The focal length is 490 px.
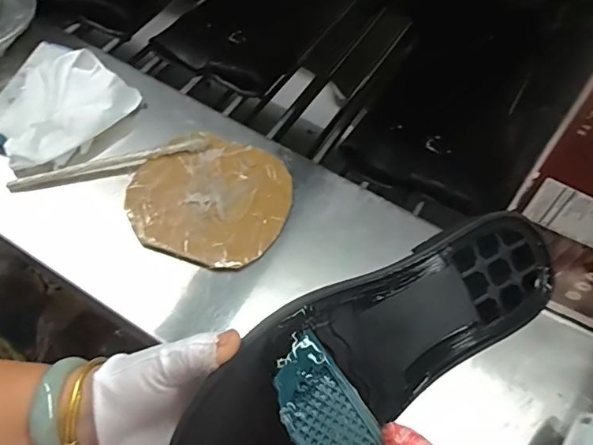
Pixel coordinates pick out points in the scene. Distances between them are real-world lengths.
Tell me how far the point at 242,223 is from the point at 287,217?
4.6cm

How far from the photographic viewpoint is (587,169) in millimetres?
338

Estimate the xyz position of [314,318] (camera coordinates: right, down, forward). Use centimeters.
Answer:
(1.0, 5.2, 26.7)

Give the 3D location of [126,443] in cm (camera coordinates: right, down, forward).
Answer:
(-10.1, 13.1, 28.9)

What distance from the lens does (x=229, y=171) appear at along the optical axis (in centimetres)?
49.3

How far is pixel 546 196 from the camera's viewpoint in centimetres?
36.8

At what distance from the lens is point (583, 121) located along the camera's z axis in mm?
319

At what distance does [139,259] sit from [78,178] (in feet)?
1.535

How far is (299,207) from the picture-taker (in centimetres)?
50.2

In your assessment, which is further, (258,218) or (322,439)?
(258,218)

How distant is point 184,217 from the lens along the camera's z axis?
1.523ft

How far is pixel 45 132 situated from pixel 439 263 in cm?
40.2

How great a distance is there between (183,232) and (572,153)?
1.064 ft

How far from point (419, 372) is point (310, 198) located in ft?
0.863

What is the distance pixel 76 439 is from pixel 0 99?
0.369 m

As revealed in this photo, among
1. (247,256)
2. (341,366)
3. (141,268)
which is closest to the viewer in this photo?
(341,366)

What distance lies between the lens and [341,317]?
0.270 meters

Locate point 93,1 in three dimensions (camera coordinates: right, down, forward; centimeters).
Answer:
(-26.7, -29.1, 63.8)

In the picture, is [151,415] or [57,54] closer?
[151,415]

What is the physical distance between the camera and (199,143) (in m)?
0.505

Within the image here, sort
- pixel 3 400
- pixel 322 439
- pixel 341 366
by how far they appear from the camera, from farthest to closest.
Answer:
pixel 3 400, pixel 341 366, pixel 322 439

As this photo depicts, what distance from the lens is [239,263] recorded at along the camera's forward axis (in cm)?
45.1
